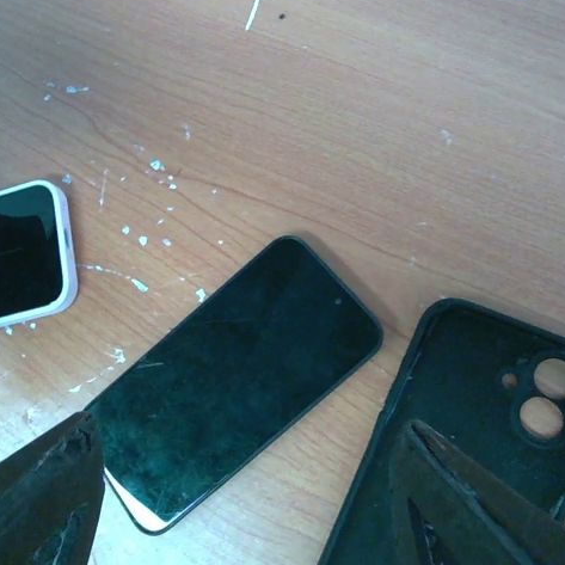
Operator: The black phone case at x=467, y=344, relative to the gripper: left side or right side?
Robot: right
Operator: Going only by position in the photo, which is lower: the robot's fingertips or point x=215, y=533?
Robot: point x=215, y=533
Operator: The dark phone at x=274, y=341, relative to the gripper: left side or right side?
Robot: right
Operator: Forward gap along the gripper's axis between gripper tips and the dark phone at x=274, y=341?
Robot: about 11 centimetres
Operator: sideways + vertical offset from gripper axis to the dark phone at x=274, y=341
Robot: right by 1 centimetre, down by 6 centimetres
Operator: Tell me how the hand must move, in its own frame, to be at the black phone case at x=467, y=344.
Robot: right by 9 centimetres, down by 5 centimetres, forward by 10 centimetres
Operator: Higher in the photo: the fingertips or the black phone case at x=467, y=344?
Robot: the black phone case at x=467, y=344
